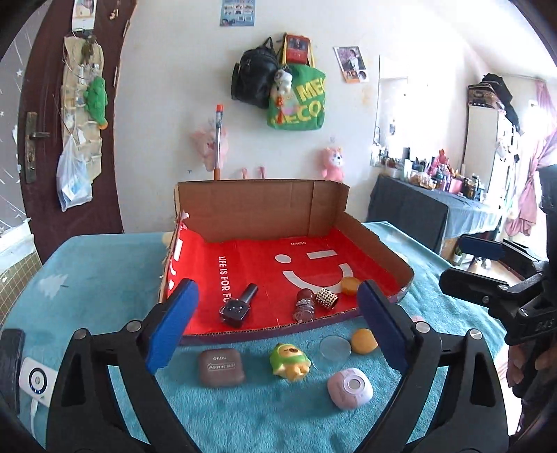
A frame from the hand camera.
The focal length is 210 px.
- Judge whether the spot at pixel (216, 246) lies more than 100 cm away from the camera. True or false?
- False
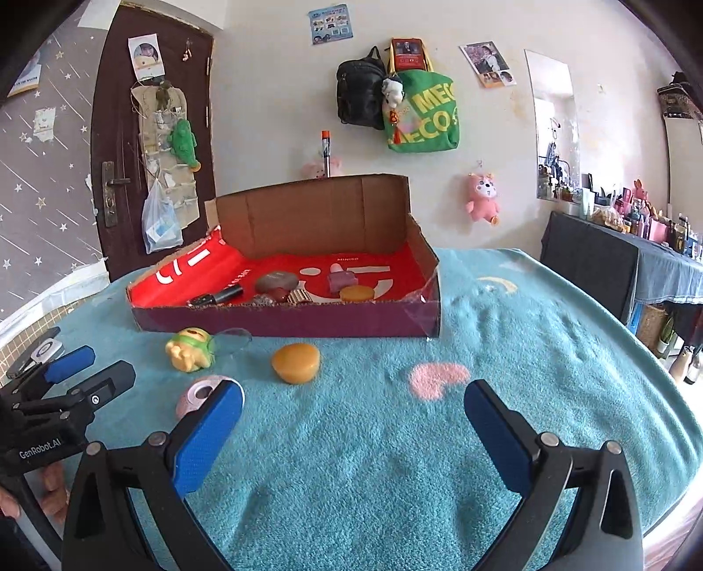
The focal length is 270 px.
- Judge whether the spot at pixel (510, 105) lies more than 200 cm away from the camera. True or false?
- False
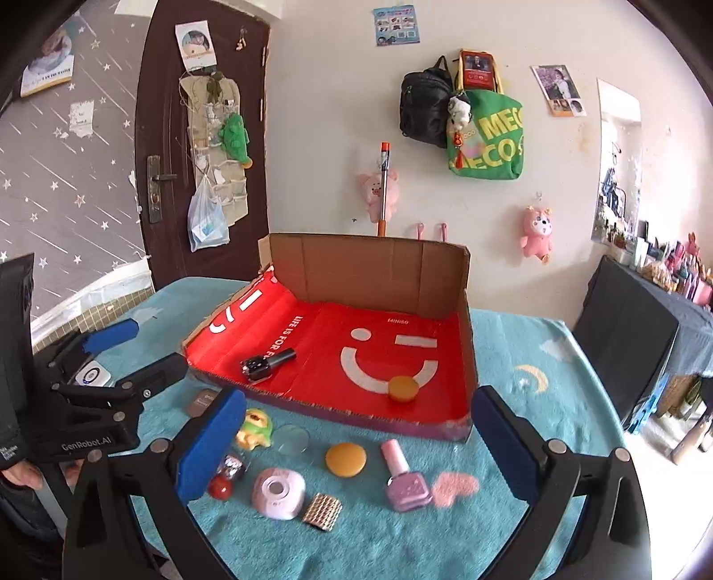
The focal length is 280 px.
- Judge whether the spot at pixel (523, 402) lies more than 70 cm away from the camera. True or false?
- False
